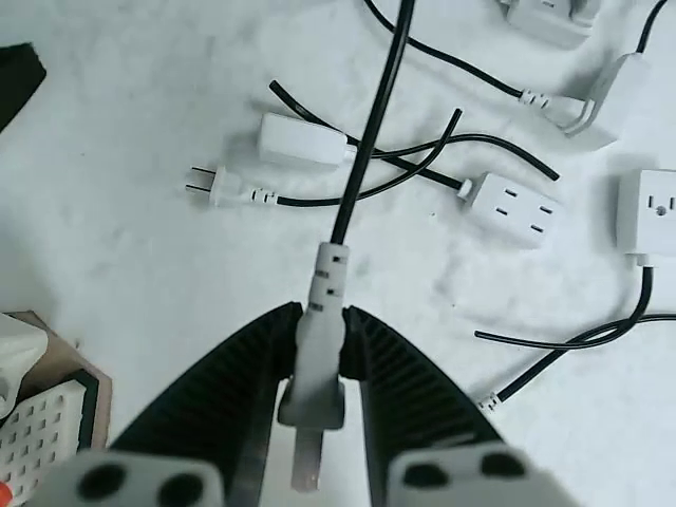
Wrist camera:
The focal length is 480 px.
Q1. Where along the depth axis is the white plug at (315,372), counting from the camera (centimetres)?
A1. Approximately 12.0 centimetres.

Q2. how far away is the point at (79,124) from the camera in this shot
I need it in centimetres.
A2. Approximately 30.3 centimetres.

Q3. What's the distance to the point at (239,221) from the camera position (centimetres)?
A3. About 29.5 centimetres.

Q4. Tell me the distance between the point at (61,184) and the white plug at (315,372). I need it in centimetres.
A4. Close to 25.2 centimetres.

Q5. Does the gap between the lens and the point at (513,217) exceed 10 centimetres? Yes or no?
A5. Yes

Q6. Work out how far the point at (646,406) is from the camera's viewpoint. I need it in centimetres.
A6. 28.2 centimetres or so.

